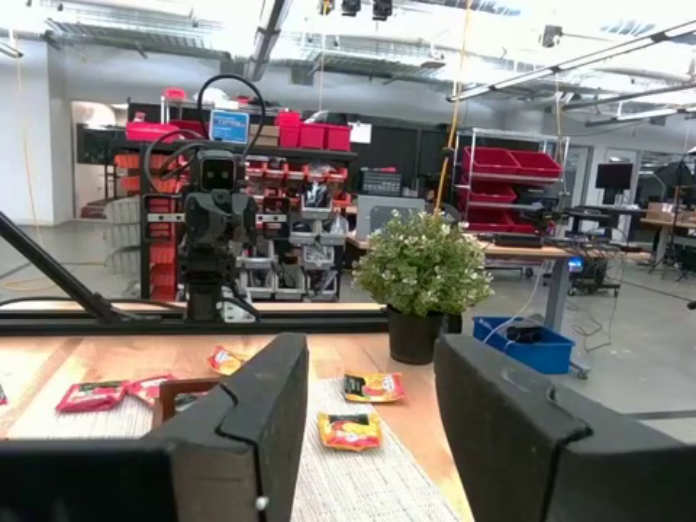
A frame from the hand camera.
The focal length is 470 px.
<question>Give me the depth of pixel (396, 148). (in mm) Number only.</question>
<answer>4113</answer>
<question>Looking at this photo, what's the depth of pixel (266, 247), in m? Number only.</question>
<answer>2.222</answer>
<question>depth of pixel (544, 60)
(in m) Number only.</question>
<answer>4.656</answer>
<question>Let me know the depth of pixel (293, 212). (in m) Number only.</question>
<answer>2.140</answer>
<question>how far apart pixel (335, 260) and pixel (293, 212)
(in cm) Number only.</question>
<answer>30.0</answer>
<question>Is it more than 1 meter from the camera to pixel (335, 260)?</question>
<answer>Yep</answer>
